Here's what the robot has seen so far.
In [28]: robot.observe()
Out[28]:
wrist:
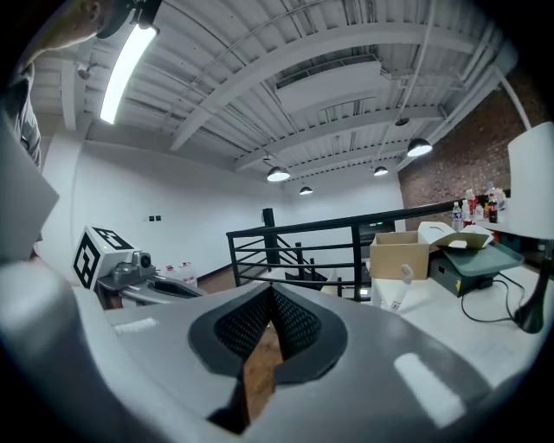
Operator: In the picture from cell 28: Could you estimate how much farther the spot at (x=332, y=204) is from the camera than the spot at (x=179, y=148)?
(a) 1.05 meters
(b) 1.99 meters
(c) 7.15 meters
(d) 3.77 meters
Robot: d
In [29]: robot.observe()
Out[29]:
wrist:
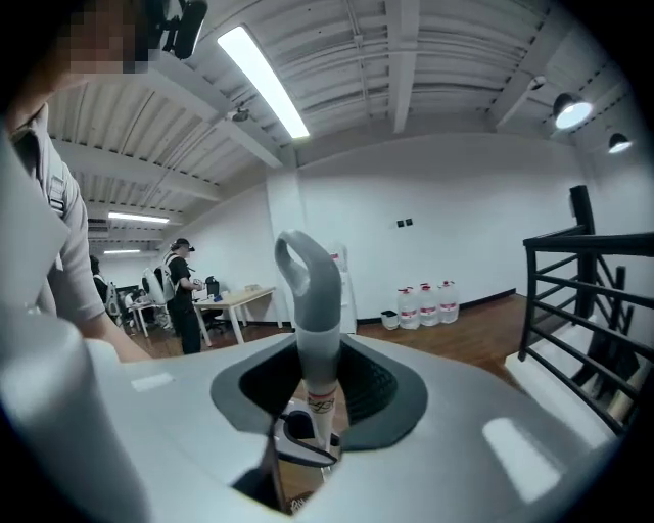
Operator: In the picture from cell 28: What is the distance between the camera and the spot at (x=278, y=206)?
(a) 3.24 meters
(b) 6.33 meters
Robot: b
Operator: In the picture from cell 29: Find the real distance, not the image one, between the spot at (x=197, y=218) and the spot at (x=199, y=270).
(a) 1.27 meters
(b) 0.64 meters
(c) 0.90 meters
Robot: a
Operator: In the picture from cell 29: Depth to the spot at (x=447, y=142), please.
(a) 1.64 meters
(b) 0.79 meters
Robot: a
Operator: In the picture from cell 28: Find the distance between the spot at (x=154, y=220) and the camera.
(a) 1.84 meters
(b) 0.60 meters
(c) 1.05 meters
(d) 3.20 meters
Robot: a
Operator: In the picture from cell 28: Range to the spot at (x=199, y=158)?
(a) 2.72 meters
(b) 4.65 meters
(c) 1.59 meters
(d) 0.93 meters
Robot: a
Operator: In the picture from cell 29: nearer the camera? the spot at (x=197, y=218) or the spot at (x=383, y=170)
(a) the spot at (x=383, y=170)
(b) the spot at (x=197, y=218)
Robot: a
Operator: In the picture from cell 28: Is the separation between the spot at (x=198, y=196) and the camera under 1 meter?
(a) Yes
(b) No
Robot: b
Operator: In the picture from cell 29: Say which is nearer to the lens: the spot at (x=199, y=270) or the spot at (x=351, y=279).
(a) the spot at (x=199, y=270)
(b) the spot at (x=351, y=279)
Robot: b
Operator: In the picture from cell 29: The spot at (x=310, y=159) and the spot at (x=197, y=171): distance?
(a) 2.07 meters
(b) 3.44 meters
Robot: a
